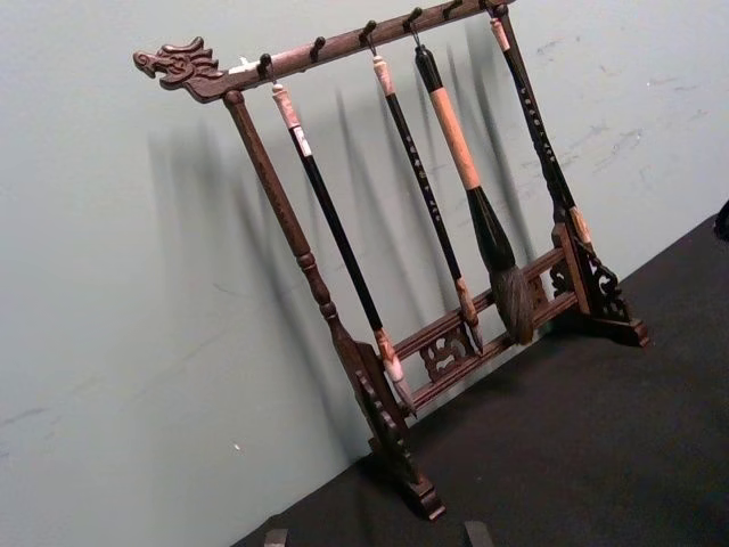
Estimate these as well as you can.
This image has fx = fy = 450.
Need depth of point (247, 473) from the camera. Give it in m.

0.405 m

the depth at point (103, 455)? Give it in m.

0.372 m

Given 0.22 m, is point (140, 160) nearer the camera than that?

no

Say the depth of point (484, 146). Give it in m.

0.478 m

